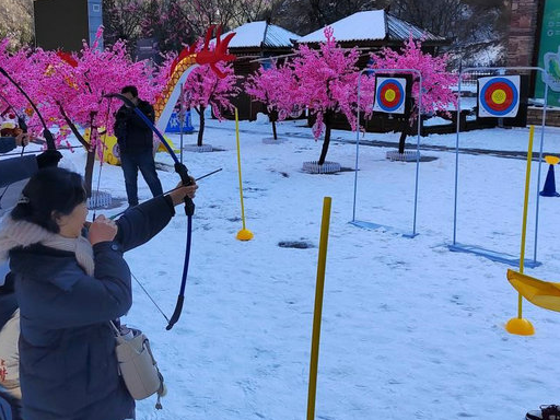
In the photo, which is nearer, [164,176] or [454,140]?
[164,176]

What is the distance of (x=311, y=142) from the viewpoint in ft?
60.4

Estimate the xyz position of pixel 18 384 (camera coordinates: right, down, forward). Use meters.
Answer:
(-1.11, 0.74, 2.42)

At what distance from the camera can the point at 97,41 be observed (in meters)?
12.0

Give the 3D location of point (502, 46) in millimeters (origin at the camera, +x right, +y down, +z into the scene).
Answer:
(14506, -10807, 40026)

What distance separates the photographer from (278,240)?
26.7 feet

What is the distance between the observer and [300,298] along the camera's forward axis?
6056 millimetres

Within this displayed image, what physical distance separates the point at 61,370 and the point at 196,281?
4.49 metres

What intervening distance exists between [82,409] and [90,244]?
0.58m

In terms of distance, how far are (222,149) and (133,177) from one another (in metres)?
7.70

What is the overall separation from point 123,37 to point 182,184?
4017 cm

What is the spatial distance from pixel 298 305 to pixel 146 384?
377 cm

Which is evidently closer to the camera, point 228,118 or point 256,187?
point 256,187

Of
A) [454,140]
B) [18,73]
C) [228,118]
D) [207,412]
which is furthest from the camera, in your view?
[228,118]

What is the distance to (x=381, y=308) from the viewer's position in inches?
230

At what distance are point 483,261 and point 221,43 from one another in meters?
5.09

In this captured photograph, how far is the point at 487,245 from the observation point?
8.00 metres

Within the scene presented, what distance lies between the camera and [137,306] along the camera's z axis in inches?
229

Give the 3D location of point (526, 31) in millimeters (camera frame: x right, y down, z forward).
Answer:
(8157, -5994, 20367)

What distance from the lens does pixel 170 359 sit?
15.2 ft

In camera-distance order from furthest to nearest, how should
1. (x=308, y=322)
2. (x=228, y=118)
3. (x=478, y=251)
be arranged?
(x=228, y=118)
(x=478, y=251)
(x=308, y=322)

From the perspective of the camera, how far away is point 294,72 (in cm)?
1477
